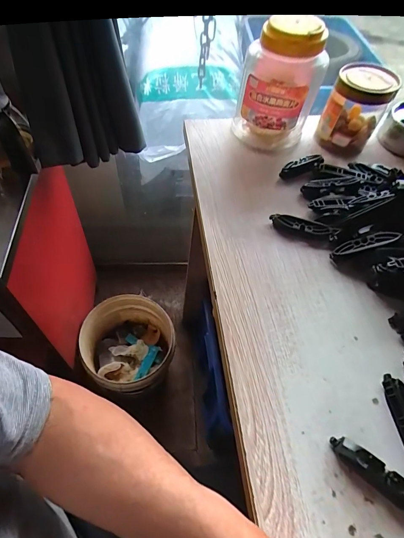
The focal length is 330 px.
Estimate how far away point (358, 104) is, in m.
0.480
